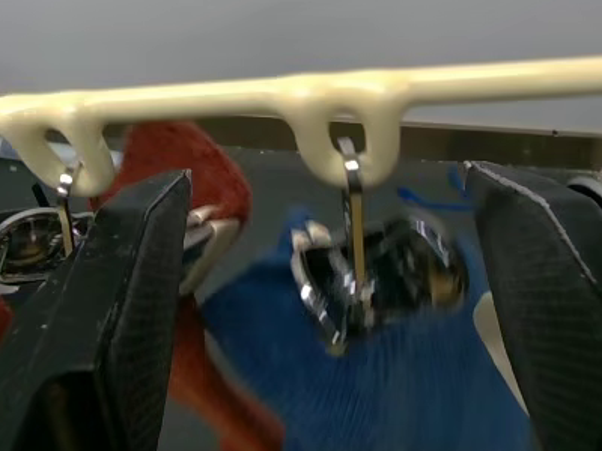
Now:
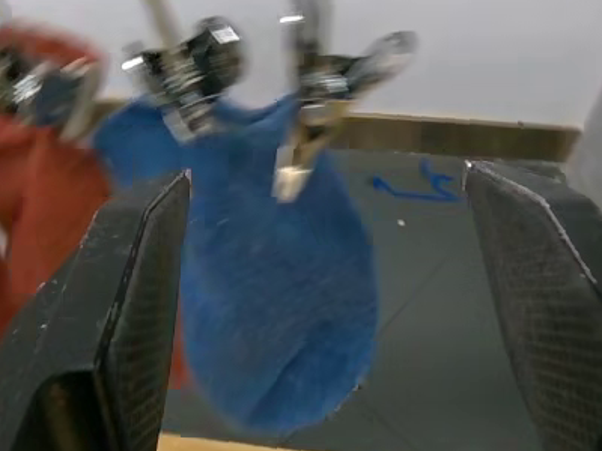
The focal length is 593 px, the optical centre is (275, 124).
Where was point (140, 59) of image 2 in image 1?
moved
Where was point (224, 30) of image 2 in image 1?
moved
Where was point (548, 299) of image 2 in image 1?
on the gripper
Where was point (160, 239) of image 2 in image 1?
on the gripper
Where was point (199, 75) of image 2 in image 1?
moved
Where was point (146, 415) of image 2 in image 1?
on the gripper
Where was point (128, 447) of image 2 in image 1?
on the gripper
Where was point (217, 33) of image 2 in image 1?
moved
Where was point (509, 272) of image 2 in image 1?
on the gripper
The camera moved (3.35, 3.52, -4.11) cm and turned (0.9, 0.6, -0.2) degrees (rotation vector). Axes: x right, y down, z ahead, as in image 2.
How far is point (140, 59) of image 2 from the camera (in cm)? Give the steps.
Match in image 1: it moved, so can't triangulate
Depth by eye: about 16.9 cm
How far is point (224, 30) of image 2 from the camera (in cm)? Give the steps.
Match in image 1: it moved, so can't triangulate
Depth by eye: about 16.5 cm
